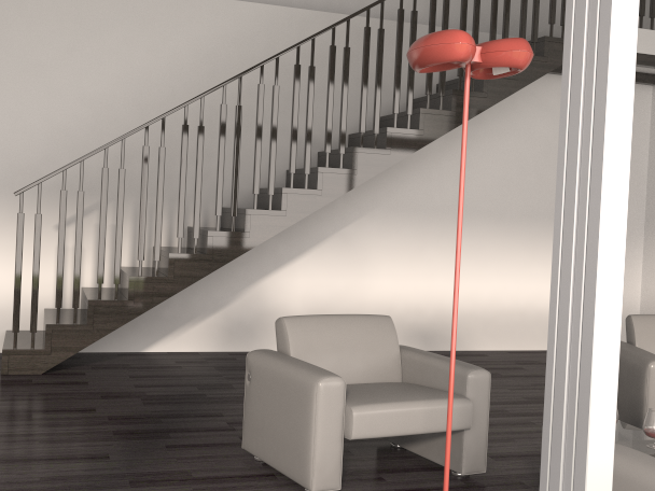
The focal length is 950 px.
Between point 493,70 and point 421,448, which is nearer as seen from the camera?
point 493,70

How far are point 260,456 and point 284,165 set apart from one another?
13.4 ft

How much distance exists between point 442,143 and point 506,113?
74 cm

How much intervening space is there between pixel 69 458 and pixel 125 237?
11.4 ft

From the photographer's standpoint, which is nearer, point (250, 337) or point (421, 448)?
point (421, 448)

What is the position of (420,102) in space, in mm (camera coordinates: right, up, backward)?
(821, 1258, -8358)

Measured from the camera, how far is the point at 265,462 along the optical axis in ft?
15.2

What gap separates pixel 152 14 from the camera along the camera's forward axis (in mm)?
7987

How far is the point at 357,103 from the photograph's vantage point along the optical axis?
8.53m

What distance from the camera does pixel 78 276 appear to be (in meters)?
6.96

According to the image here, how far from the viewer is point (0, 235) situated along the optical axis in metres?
7.74

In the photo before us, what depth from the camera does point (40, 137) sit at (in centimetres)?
779

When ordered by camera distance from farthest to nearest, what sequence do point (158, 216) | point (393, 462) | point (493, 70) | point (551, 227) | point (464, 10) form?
point (551, 227)
point (464, 10)
point (158, 216)
point (393, 462)
point (493, 70)

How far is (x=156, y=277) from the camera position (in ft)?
23.3

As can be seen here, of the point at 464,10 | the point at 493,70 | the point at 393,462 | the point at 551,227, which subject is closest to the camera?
the point at 493,70

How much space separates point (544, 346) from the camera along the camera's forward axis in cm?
919

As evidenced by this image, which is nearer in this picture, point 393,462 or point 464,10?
point 393,462

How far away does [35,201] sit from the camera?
780cm

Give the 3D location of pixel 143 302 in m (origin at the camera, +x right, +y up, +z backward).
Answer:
(-1.33, -0.41, -7.10)

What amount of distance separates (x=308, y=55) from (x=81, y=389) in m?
3.55

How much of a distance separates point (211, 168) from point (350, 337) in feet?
11.9

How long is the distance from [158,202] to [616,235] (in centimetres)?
575

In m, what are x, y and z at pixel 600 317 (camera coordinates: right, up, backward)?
(0.47, -0.12, -1.62)
